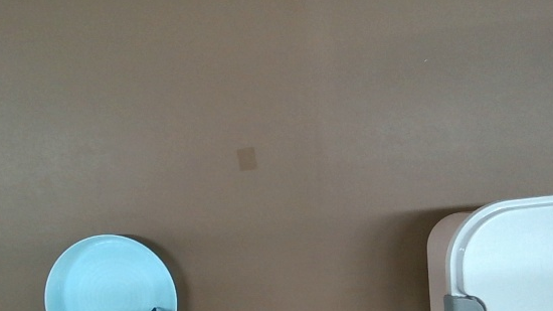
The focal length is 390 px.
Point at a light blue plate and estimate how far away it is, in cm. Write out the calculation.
Position in the image: (109, 279)
Edge pixels: (46, 292), (176, 305)
Span in pixels = sqrt((176 - 46)^2 + (305 - 292)^2) = 131 px
Actual span ≈ 18.1 cm
Depth = focal length * actual span / span in pixels = 390 * 18.1 / 131 = 53.9 cm
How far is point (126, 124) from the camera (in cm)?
52.9
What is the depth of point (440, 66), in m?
0.500
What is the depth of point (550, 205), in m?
0.360
